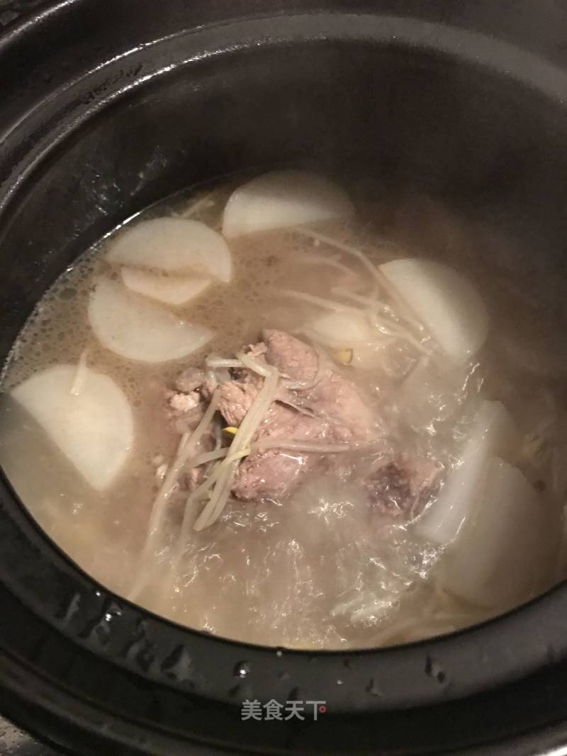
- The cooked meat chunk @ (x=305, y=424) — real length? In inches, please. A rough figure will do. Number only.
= 4
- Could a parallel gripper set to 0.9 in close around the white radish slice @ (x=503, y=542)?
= No
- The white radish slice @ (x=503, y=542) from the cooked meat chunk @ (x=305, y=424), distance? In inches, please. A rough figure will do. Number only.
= 3
